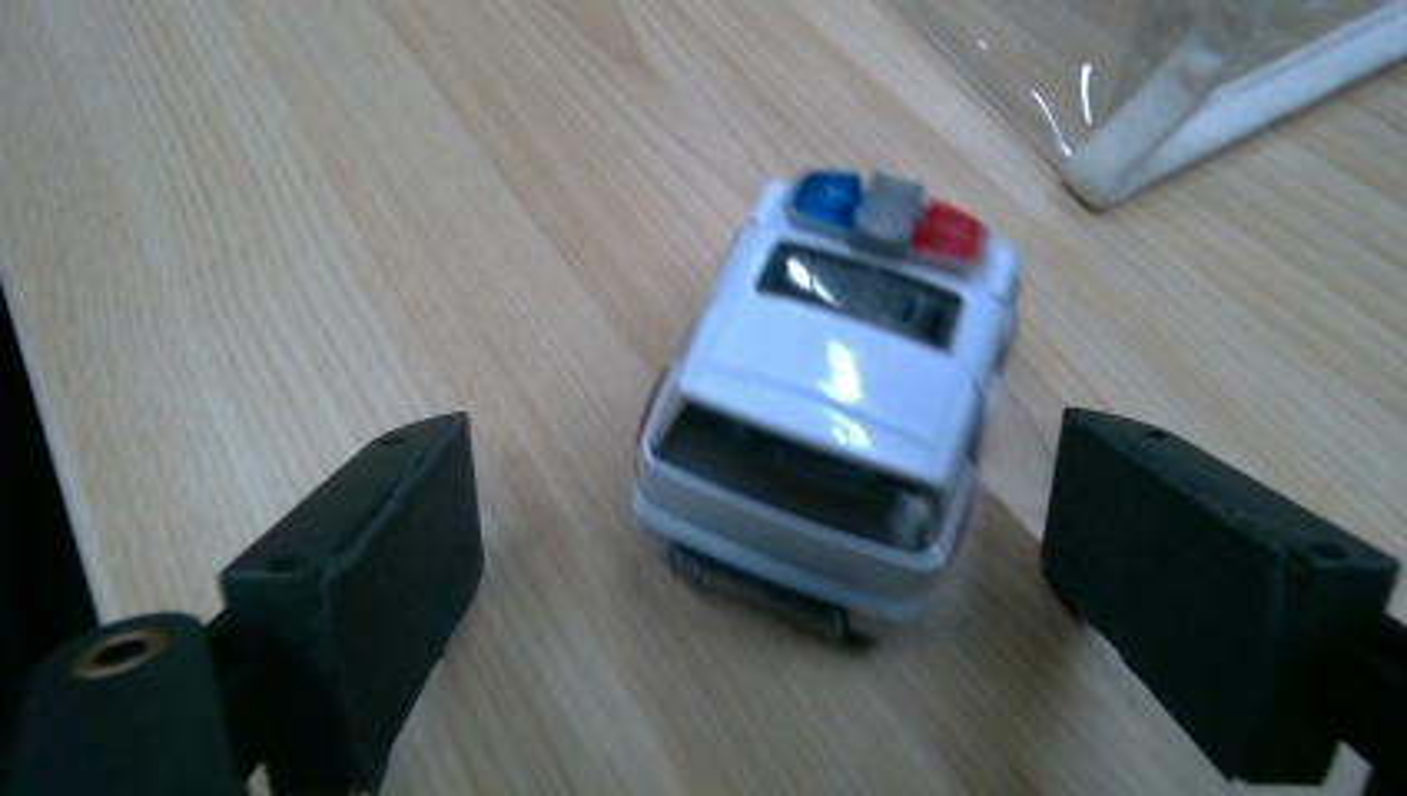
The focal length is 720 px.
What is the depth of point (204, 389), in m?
0.116
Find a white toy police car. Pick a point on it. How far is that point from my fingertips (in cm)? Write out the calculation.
Where the fingertips would meet: at (758, 453), depth: about 11.2 cm
White toy police car: at (824, 396), depth: about 7.3 cm
Ahead = object depth - fingertip depth = 7.3 - 11.2 = -3.9 cm
Right of the fingertips: about 0.4 cm
Down from the fingertips: about -0.9 cm
Straight-line distance = sqrt(ahead^2 + right^2 + down^2) = sqrt((-3.9)^2 + 0.4^2 + (-0.9)^2) = 4.0 cm
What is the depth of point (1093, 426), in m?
0.081
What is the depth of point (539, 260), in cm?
12.8
